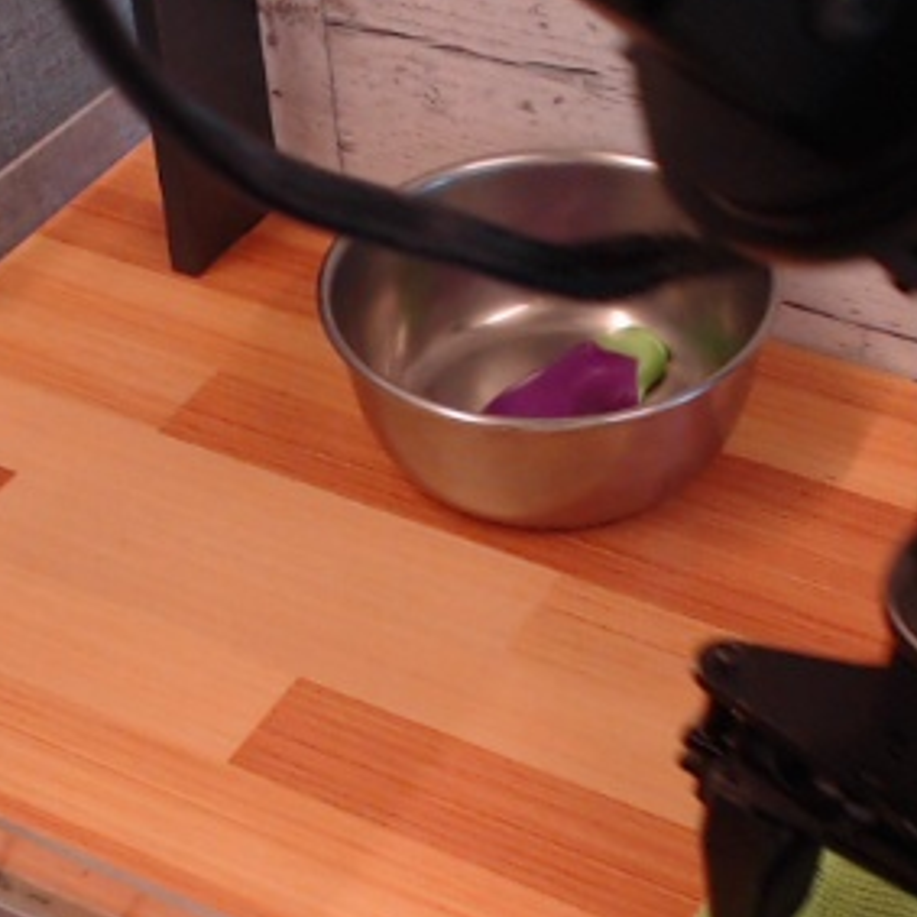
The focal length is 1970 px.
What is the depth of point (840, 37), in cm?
18.4
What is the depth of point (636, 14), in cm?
16.8
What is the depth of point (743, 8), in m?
0.175
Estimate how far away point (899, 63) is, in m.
0.186
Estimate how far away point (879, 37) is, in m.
0.188
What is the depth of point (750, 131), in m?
0.195
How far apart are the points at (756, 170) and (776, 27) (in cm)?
1.8
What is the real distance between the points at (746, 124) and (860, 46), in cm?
1.4
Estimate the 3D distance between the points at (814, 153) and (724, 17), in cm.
2.1
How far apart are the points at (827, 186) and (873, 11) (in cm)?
1.8
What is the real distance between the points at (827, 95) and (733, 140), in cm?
1.2
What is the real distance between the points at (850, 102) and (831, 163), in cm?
0.6
